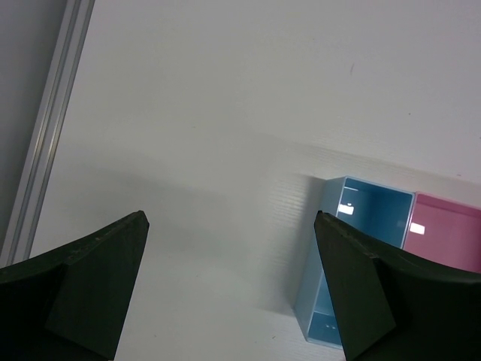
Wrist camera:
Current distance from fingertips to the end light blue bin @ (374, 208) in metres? 0.266
